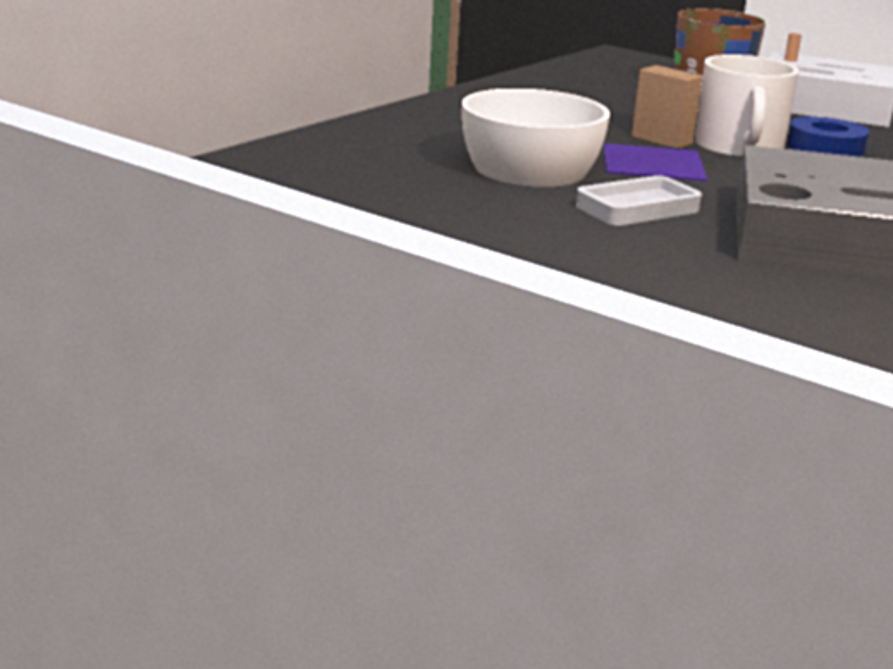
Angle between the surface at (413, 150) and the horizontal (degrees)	0 deg
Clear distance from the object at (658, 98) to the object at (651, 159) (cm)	0.8 centimeters
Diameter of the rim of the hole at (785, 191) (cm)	3.5 centimeters
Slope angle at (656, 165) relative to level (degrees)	0 deg
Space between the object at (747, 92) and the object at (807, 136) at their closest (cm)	0.5 centimeters
